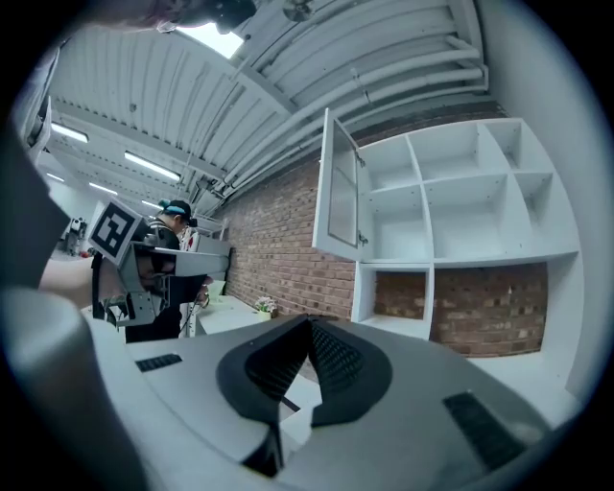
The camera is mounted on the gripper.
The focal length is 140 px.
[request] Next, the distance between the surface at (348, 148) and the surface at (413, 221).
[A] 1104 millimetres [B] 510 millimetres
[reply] B
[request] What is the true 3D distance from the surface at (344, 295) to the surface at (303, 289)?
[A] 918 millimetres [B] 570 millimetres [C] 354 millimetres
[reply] C
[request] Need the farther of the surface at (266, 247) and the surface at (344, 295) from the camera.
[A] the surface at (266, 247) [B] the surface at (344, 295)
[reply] A
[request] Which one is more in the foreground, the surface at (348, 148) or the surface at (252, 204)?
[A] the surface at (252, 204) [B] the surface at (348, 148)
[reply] B
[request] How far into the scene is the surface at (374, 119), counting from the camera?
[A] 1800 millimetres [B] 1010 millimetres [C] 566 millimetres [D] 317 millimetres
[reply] B
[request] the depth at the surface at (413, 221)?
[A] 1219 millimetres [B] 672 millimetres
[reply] B
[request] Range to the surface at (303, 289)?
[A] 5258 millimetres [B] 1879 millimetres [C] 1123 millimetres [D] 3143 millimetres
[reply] C
